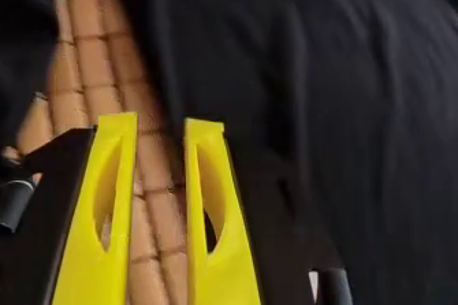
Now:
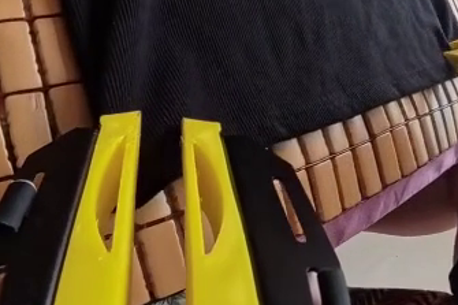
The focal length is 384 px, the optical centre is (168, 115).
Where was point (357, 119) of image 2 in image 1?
out of view
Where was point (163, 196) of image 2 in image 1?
out of view
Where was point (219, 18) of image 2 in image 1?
[352, 274]
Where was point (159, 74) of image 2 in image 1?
out of view
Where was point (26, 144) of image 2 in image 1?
out of view
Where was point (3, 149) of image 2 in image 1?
out of view
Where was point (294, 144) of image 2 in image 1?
out of view
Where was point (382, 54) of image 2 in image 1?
out of view
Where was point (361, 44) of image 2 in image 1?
out of view
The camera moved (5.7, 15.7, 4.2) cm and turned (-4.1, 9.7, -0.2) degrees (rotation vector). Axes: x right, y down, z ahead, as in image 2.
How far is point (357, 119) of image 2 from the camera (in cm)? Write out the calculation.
Same point in image 1: out of view, so can't triangulate
Depth ≈ 26.4 cm
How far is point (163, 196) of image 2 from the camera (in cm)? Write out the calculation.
Same point in image 1: out of view, so can't triangulate
Depth ≈ 19.7 cm
